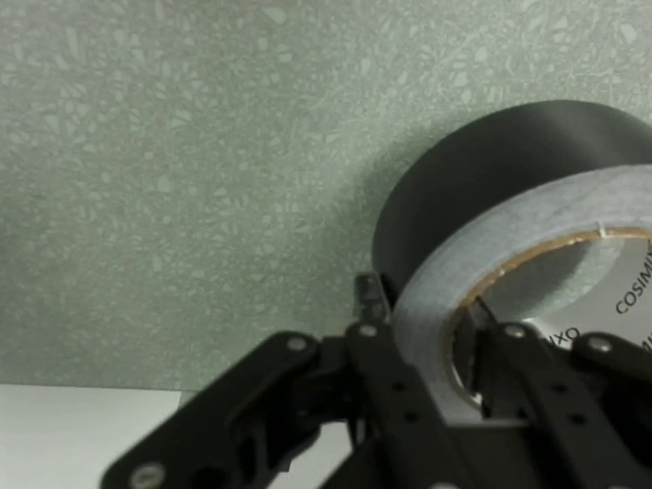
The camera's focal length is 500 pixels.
Checking: how far is the spot at <474, 64> from my camera right now in mm? No need to be exact. 177 mm.
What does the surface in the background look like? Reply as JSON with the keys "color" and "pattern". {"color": "grey-green", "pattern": "speckled"}
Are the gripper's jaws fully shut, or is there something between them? Partly open, around the roll's side
So is the spot at <531, 75> further from the camera than 300 mm, would you say? (yes/no) No.
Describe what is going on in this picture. A black gripper reaches in from the bottom of the view and has its fingers on either side of the wall of a roll of dark tape. Behind it is a speckled grey-green surface, with a white area at the lower left.
Looking at this photo, is the black masking tape seen at <479, 170> farther from the camera than the spot at <164, 44>? (yes/no) No.
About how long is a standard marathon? About 42.2 kilometres
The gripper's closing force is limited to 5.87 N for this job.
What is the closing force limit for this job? The closing force is limited to 5.87 N.
